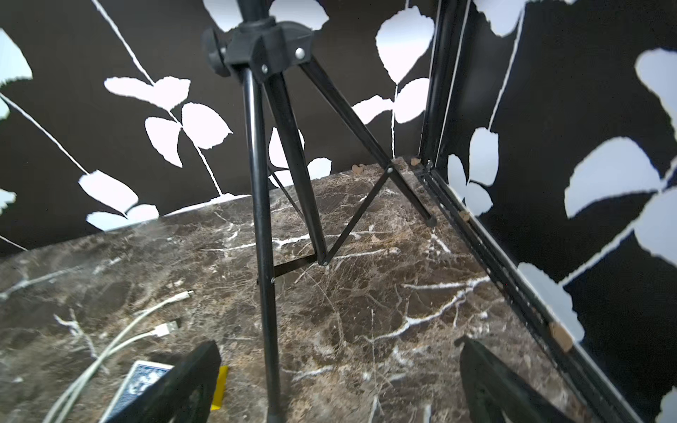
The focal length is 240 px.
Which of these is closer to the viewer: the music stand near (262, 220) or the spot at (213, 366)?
The spot at (213, 366).
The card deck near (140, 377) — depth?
27.0 centimeters.
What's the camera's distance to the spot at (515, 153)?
33.8 centimeters.
